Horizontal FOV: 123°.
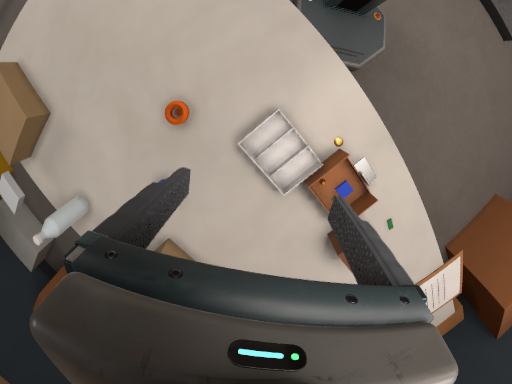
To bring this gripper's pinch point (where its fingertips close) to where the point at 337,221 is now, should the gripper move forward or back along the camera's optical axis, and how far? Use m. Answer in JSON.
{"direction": "back", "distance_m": 0.022}

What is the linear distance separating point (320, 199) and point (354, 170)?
0.508ft

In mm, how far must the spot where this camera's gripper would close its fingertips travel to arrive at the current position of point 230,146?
564

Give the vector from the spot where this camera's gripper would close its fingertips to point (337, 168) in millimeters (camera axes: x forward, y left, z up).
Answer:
(565, -271, 82)

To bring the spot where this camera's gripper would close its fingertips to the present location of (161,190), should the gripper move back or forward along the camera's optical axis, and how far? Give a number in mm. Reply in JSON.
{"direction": "back", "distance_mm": 60}

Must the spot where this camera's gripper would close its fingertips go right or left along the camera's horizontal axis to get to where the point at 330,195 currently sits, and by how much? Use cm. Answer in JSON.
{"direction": "right", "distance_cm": 25.7}

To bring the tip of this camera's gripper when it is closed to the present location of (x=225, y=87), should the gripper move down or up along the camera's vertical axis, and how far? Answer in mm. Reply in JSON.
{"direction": "up", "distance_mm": 322}

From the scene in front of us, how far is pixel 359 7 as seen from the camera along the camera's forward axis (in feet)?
2.929

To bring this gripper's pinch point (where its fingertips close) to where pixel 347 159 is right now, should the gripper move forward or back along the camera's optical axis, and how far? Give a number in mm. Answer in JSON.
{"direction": "forward", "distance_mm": 532}

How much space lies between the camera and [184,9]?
57.3 centimetres

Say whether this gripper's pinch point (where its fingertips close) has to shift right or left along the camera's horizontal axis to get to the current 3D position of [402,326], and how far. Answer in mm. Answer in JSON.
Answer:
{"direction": "right", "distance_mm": 43}

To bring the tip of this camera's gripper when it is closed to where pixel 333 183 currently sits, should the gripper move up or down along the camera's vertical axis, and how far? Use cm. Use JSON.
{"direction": "up", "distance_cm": 3.2}

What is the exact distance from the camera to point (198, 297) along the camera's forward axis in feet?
0.203

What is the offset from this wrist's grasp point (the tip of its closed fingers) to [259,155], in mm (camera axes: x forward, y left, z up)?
(515, -6, 114)

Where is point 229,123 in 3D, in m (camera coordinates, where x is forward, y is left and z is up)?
(0.719, 0.083, 0.213)

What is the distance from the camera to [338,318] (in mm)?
62

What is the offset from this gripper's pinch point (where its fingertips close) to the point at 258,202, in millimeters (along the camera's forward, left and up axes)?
(611, -4, -34)

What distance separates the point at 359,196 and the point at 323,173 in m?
0.220

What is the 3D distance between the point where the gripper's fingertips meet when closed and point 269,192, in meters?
0.599

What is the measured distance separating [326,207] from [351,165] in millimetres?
165
